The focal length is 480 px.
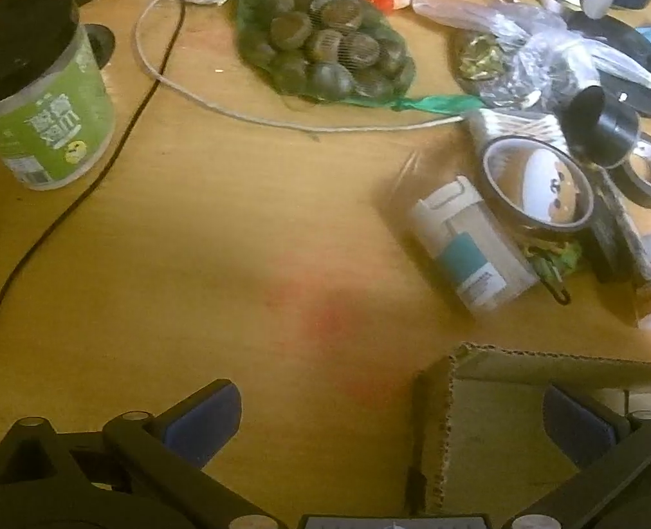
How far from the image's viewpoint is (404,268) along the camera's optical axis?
306mm

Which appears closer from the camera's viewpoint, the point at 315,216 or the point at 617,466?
the point at 617,466

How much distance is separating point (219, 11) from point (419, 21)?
0.18m

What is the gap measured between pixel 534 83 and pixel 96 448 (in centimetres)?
38.5

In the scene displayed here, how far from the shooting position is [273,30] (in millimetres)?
327

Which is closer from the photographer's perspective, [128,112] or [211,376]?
[211,376]

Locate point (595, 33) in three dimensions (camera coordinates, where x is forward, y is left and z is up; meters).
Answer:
(0.396, -0.269, 0.244)

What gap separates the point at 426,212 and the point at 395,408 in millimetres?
117

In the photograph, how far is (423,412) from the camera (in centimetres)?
24.8

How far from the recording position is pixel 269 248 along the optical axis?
30.5 centimetres

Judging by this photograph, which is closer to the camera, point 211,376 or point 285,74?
point 211,376

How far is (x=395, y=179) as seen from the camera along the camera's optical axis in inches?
13.00

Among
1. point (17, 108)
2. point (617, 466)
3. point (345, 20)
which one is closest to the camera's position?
point (617, 466)

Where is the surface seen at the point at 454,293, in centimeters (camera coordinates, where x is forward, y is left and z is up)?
(30.0, -8.3, -1.9)

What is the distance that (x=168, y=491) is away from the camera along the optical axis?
7.1 cm

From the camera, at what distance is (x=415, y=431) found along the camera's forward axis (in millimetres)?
266

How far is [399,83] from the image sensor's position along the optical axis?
33.8 centimetres

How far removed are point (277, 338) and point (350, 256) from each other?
0.232 ft

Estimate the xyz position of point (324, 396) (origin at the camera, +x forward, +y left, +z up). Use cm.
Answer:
(27.3, 0.2, -7.7)

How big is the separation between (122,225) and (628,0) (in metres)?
0.60

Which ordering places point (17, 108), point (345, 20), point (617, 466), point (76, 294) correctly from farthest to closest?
point (345, 20)
point (76, 294)
point (17, 108)
point (617, 466)

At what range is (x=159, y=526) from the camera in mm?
59

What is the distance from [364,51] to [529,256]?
0.19 metres
